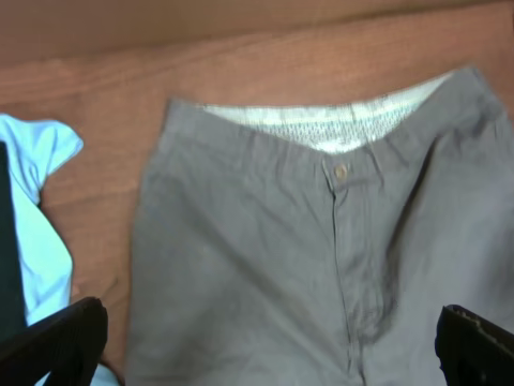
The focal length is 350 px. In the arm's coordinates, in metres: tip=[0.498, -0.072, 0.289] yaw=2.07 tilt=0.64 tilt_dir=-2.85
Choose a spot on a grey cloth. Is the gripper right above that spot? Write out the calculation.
Grey cloth: pixel (308, 250)
Where the gripper would land: (230, 267)
Offset right in the picture ≈ 0.089 m
Offset up in the picture ≈ 0.021 m
Picture right, in the arm's axes = (cos(yaw), sin(yaw)) = (cos(2.07), sin(2.07)) = (-0.479, 0.878)
Picture up, in the arm's axes = (-sin(yaw), cos(yaw)) = (-0.878, -0.479)
Move = offset right × picture right + offset up × picture up = 0.089 × (-0.479, 0.878) + 0.021 × (-0.878, -0.479) = (-0.061, 0.068) m
New position = tip + move = (0.498, -0.072) + (-0.061, 0.068) = (0.437, -0.004) m
Distance to move = √((-0.061)² + 0.068²) = 0.091 m
Lined up (within 0.02 m)? 0.091 ≥ 0.02, so no
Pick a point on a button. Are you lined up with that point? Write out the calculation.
Button: pixel (342, 169)
Where the gripper would land: (230, 267)
Offset right in the picture ≈ 0.130 m
Offset up in the picture ≈ 0.117 m
Picture right, in the arm's axes = (cos(yaw), sin(yaw)) = (cos(2.07), sin(2.07)) = (-0.479, 0.878)
Picture up, in the arm's axes = (-sin(yaw), cos(yaw)) = (-0.878, -0.479)
Move = offset right × picture right + offset up × picture up = 0.130 × (-0.479, 0.878) + 0.117 × (-0.878, -0.479) = (-0.165, 0.058) m
New position = tip + move = (0.498, -0.072) + (-0.165, 0.058) = (0.333, -0.014) m
Distance to move = √((-0.165)² + 0.058²) = 0.175 m
Lined up (within 0.02 m)? 0.175 ≥ 0.02, so no
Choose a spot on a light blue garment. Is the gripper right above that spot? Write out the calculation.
Light blue garment: pixel (42, 140)
Where the gripper would land: (230, 267)
Offset right in the picture ≈ -0.201 m
Offset up in the picture ≈ 0.130 m
Picture right, in the arm's axes = (cos(yaw), sin(yaw)) = (cos(2.07), sin(2.07)) = (-0.479, 0.878)
Picture up, in the arm's axes = (-sin(yaw), cos(yaw)) = (-0.878, -0.479)
Move = offset right × picture right + offset up × picture up = -0.201 × (-0.479, 0.878) + 0.130 × (-0.878, -0.479) = (-0.018, -0.239) m
New position = tip + move = (0.498, -0.072) + (-0.018, -0.239) = (0.480, -0.311) m
Distance to move = √((-0.018)² + (-0.239)²) = 0.240 m
Lined up (within 0.02 m)? 0.240 ≥ 0.02, so no
